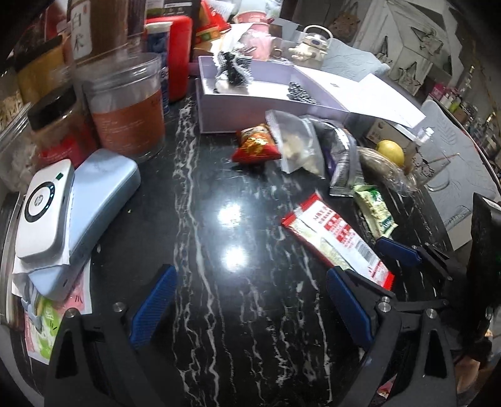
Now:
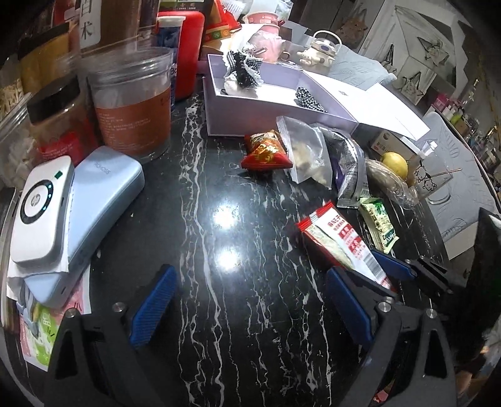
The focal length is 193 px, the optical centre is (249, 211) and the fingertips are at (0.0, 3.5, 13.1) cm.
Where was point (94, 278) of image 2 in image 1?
[94, 272]
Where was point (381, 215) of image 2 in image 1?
[377, 202]
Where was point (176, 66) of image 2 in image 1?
[167, 69]
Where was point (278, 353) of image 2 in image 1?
[272, 341]
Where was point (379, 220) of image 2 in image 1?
[375, 207]
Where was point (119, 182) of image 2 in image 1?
[115, 180]
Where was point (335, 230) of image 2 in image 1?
[320, 223]
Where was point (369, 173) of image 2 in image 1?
[363, 161]
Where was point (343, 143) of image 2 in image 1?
[333, 133]
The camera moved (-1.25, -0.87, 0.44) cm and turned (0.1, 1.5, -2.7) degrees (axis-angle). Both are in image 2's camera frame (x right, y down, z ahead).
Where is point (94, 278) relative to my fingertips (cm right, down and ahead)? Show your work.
Match in image 1: (94, 272)
Lens distortion: too large to triangulate
Depth ≈ 11.1 cm
Right of the camera ≈ -12.5 cm
Down from the camera ≈ 5.4 cm
Offset = (right, down, depth) - fingertips = (-12.5, 5.4, 11.1) - (0.0, 3.5, 13.1) = (-12.5, 1.9, -2.0) cm
If I closed now, would that point be between the fingertips? no
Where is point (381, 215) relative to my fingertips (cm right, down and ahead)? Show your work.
Match in image 1: (377, 202)
Lens distortion: too large to triangulate
Depth ≈ 21.2 cm
Right of the camera ≈ 17.5 cm
Down from the camera ≈ 0.5 cm
Offset = (right, down, depth) - fingertips = (17.5, 0.5, 21.2) - (0.0, 3.5, 13.1) = (17.5, -3.0, 8.1) cm
If I closed now, would that point be between the fingertips? no
